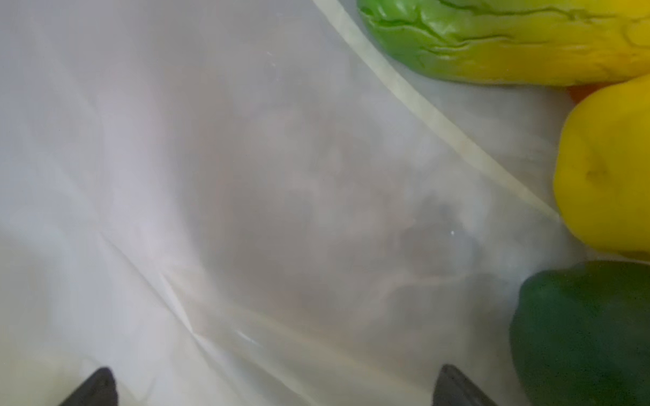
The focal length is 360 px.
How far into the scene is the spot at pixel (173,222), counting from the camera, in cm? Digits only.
16.4
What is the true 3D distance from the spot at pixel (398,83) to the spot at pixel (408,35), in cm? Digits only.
2.4
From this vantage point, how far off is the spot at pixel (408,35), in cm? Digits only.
15.0
